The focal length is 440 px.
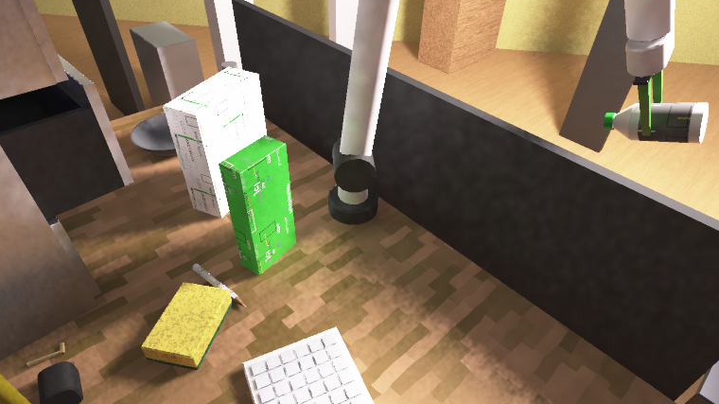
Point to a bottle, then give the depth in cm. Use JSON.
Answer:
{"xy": [662, 122], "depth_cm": 69.9}

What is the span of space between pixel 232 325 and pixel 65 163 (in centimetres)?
28.9

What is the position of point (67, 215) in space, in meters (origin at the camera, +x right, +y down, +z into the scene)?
(-0.508, 0.024, 0.776)

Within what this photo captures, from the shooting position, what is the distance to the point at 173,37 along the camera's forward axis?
2.182 metres

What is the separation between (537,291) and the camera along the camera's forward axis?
736 millimetres

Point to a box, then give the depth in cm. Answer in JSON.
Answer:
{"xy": [215, 131], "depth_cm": 69.6}

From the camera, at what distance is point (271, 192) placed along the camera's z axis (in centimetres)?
62.5

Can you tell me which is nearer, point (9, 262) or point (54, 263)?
point (9, 262)

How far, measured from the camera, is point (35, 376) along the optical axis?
0.552 meters

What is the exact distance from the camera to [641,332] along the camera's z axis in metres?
0.619

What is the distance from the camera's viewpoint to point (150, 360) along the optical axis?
56.7 centimetres

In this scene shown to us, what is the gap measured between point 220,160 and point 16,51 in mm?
317

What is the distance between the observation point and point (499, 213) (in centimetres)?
72.7

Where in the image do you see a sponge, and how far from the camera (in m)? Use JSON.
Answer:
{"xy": [187, 325], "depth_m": 0.575}

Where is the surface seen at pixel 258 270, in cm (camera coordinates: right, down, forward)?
(-15.4, 10.5, 67.3)

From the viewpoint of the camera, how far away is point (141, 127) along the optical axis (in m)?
0.941

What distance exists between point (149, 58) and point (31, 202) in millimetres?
1964

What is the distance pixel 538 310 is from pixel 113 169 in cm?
62.0
